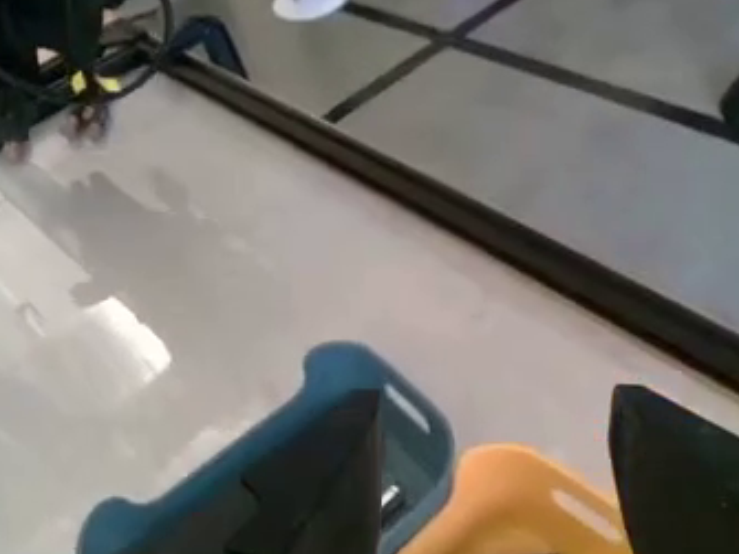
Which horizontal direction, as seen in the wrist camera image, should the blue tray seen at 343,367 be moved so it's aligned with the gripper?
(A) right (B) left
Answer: (A)
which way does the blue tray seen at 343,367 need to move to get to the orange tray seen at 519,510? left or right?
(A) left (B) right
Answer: (B)
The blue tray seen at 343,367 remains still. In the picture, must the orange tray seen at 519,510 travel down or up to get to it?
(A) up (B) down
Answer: (A)
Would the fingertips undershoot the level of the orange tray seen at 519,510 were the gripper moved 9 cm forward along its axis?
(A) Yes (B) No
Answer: (A)
